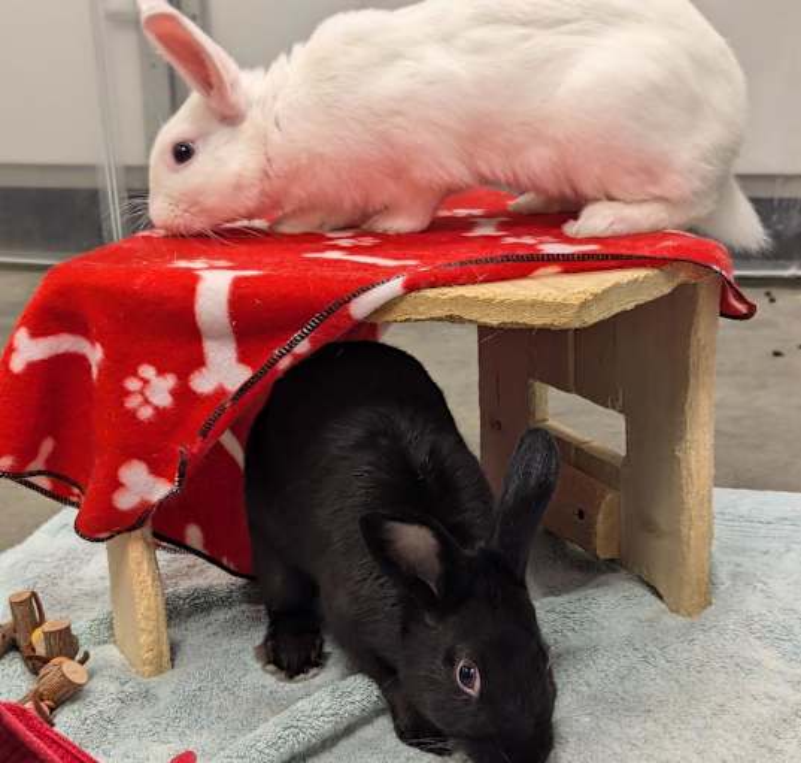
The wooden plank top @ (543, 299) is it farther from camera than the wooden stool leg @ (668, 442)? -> no
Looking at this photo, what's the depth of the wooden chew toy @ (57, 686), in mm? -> 1045mm
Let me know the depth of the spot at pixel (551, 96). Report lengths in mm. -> 1076mm
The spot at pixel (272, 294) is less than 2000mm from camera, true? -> yes
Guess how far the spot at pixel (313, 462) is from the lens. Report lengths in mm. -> 1043mm
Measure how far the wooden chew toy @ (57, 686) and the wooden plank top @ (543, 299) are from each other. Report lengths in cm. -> 39.7cm
